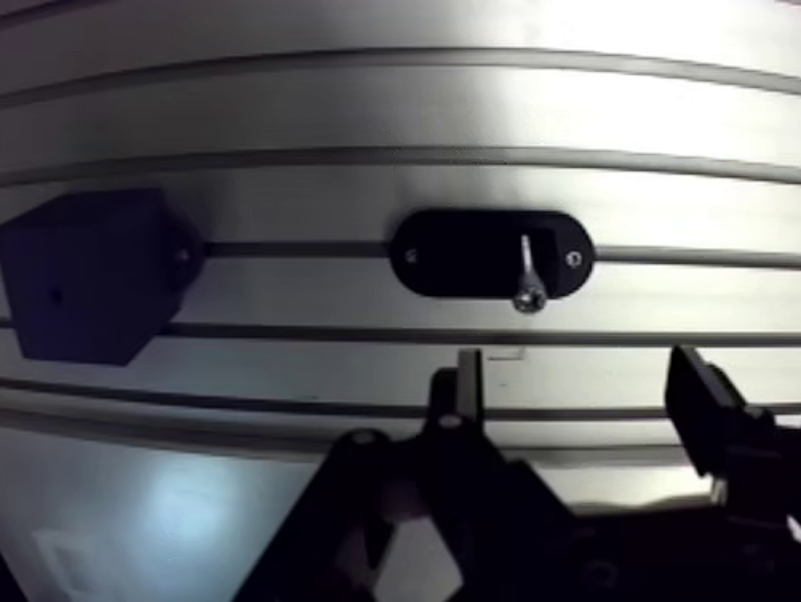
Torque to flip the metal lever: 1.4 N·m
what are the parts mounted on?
They're on a silvery metal panel with long horizontal grooves.
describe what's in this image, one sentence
A dark gripper is in front of a slotted metal panel that has a purplish box on the left and a black rounded plate with a small metal lever near the middle.
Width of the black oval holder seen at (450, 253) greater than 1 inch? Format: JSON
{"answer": true}
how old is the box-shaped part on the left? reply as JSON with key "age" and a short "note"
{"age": null, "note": "can't tell age from the photo"}
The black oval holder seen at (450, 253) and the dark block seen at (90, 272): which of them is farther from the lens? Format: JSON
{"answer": "black oval holder"}
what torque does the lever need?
1.4 N·m
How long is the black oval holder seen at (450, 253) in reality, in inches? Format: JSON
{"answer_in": 4.2}
